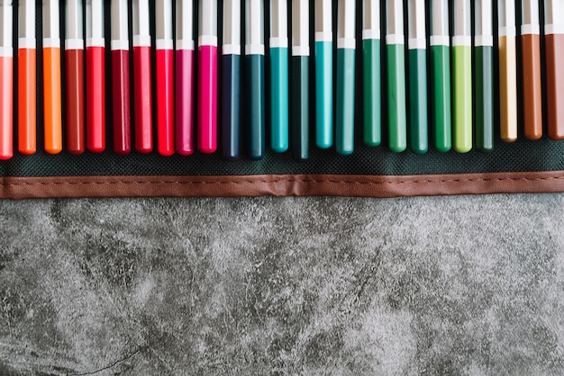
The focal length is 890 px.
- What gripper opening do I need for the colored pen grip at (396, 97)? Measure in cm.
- roughly 0.7 cm
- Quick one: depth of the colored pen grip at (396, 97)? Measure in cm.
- roughly 35.4 cm
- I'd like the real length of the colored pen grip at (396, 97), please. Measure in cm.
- roughly 4.3 cm
